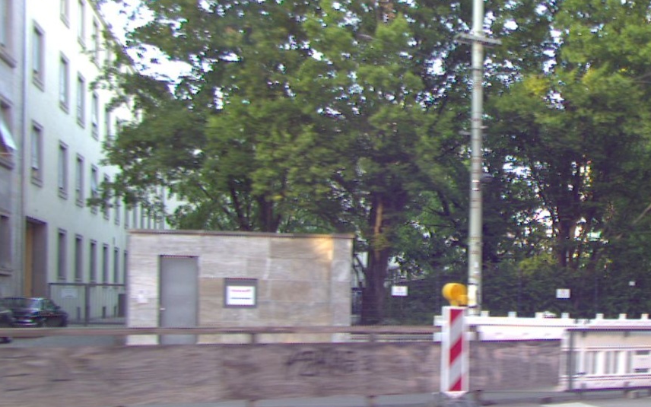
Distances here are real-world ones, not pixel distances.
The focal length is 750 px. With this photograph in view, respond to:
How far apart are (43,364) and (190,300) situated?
12.3 meters

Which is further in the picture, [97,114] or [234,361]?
[97,114]

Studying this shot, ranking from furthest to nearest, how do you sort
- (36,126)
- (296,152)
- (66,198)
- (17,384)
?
(66,198) → (36,126) → (296,152) → (17,384)

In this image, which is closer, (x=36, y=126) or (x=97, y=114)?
(x=36, y=126)

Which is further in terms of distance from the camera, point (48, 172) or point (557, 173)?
point (48, 172)

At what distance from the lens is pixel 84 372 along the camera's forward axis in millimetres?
8294

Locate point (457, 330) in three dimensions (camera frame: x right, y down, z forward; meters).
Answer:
(1.67, 1.54, 9.29)

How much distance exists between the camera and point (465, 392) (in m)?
9.04

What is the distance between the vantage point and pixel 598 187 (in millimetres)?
24343

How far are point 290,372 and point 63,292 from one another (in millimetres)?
34713

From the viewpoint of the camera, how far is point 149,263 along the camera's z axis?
20372mm

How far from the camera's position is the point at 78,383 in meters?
8.27

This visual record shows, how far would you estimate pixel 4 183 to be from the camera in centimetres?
3251

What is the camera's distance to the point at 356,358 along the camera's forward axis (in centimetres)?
898

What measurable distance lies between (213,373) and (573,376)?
4.83 metres

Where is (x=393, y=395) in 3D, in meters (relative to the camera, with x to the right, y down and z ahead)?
(0.88, 2.37, 9.49)

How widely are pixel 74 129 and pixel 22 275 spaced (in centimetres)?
961

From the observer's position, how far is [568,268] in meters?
21.8

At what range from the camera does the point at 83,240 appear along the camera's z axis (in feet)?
148

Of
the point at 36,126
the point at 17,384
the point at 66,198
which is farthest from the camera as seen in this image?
the point at 66,198

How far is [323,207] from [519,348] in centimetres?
1305

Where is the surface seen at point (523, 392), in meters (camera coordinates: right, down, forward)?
(2.66, 2.44, 9.66)

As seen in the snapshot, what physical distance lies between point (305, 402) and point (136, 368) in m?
2.01
